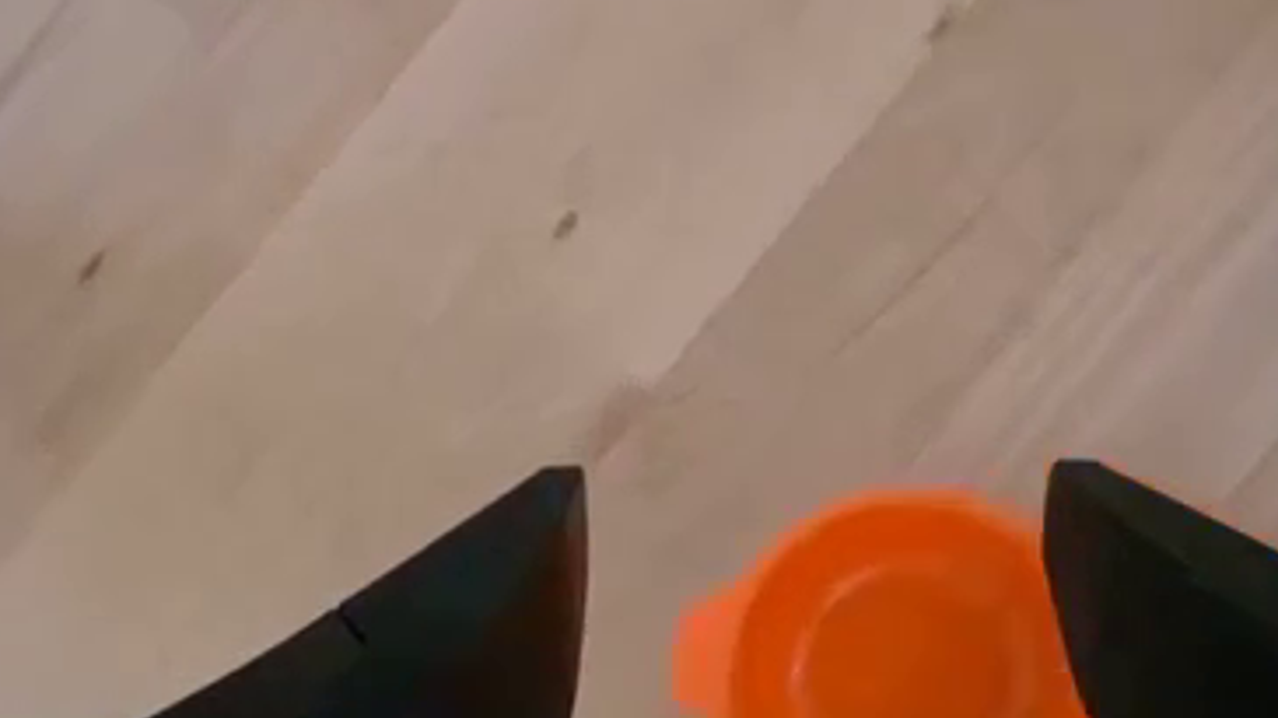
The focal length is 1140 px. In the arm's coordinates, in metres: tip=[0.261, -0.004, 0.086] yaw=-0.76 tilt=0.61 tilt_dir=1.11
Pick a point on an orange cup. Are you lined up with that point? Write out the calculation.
Orange cup: pixel (873, 677)
Spot straight below the gripper: (878, 557)
Gap right in the picture ≈ -0.003 m
Gap up in the picture ≈ -0.019 m
Picture right, in the arm's axes = (cos(yaw), sin(yaw)) = (cos(-0.76), sin(-0.76)) = (0.725, -0.689)
Picture up, in the arm's axes = (-sin(yaw), cos(yaw)) = (0.689, 0.725)
Move = gap right * picture right + gap up * picture up = -0.003 * (0.725, -0.689) + (-0.019) * (0.689, 0.725) = (-0.015, -0.012) m
New position = tip + move = (0.261, -0.004) + (-0.015, -0.012) = (0.246, -0.016) m
Distance to move = sqrt((-0.015)^2 + (-0.012)^2) = 0.019 m
Lined up (within 0.02 m)? 0.019 < 0.02, so yes
